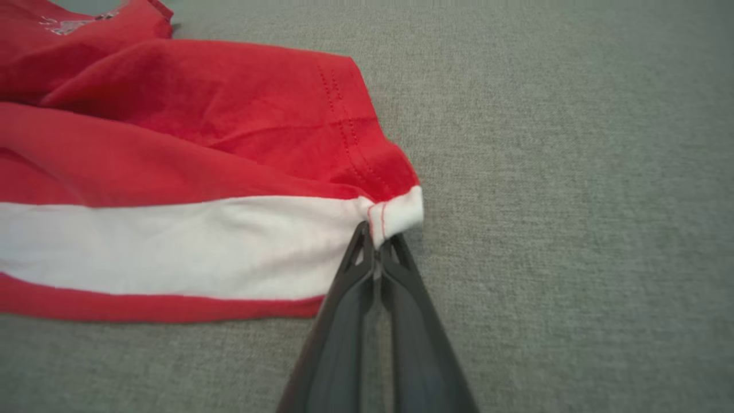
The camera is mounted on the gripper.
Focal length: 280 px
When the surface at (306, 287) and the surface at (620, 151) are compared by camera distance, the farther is the surface at (620, 151).
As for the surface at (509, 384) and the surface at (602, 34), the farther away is the surface at (602, 34).
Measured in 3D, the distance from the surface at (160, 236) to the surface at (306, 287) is 6cm.
